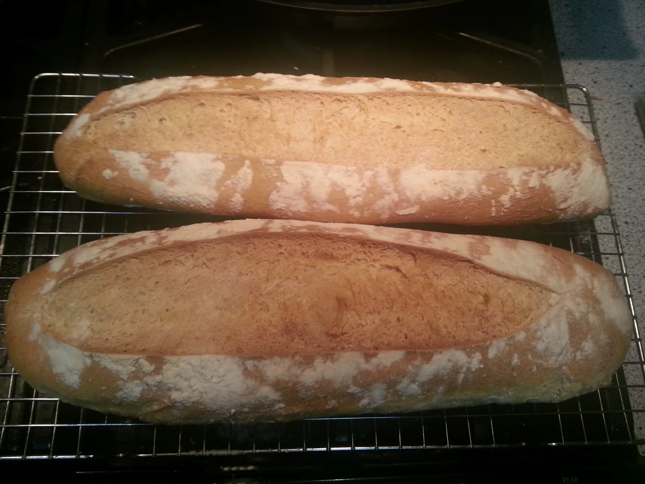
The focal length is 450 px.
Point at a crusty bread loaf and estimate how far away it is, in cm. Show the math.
Pixel: (313, 323)
Edges: (6, 323), (629, 319)
Apparent span = √((629 - 6)² + (323 - 319)²) = 623 px
Real span ≈ 37.5 cm
Distance from the camera = focal length × real span / apparent span = 450 × 37.5 / 623 = 27.1 cm
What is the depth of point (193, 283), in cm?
27.3
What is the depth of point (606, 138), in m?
0.382
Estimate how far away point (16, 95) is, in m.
0.364
